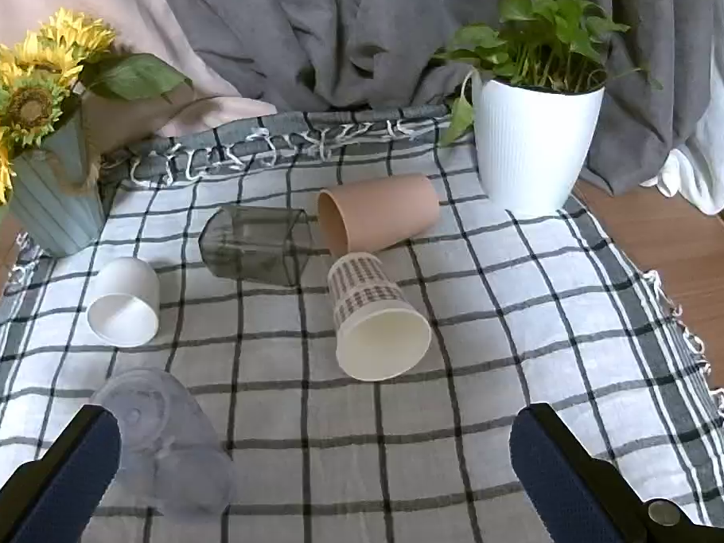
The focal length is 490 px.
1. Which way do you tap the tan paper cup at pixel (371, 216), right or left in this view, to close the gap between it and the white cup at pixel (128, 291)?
left
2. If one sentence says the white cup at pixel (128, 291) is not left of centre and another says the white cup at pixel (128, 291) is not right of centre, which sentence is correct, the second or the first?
the second
